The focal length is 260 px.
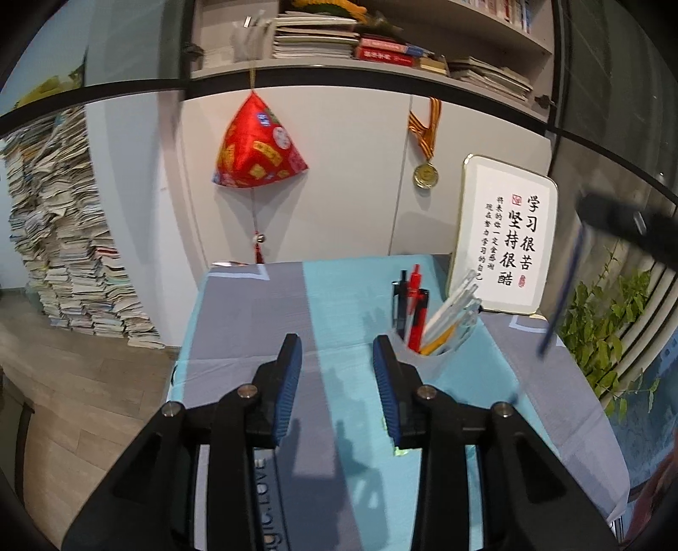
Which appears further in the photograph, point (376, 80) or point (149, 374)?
point (149, 374)

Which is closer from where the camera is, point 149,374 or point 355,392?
point 355,392

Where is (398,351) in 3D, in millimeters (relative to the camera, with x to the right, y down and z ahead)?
(51, 65, 218)

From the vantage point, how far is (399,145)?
0.542m

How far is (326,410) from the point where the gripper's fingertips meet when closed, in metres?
0.160

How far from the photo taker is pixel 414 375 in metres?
0.087

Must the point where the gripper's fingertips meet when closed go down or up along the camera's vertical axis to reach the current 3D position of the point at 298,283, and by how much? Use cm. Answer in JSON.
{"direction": "up", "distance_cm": 2.4}

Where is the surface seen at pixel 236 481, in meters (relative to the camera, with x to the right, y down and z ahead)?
(-0.023, 0.046, 0.041)

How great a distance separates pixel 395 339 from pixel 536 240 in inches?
12.65

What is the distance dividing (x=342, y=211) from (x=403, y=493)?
1.926ft

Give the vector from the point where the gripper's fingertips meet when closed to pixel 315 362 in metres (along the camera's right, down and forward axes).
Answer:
(-0.030, 0.067, 0.166)

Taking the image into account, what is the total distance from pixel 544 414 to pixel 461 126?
2.060 feet

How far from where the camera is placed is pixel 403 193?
0.622m

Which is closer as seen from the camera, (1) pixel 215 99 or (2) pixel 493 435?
(2) pixel 493 435

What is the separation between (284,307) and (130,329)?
90.2 centimetres

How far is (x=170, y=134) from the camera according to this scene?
0.416 meters

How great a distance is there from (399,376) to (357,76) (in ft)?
1.946

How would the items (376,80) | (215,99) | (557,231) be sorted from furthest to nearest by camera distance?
(557,231), (376,80), (215,99)

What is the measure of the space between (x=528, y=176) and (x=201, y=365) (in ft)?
1.807

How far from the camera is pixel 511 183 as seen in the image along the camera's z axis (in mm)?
326

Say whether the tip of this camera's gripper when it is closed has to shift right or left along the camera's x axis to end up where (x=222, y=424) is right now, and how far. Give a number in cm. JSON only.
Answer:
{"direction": "left", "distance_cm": 3.3}

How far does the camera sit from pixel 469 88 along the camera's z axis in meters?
0.465

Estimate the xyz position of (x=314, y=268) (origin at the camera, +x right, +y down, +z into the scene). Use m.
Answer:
(-0.045, -0.013, 0.442)

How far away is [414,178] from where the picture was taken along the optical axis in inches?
23.44

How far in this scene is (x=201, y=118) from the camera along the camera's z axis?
428 mm

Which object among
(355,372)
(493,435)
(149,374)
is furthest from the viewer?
(149,374)

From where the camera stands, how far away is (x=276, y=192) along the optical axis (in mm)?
575
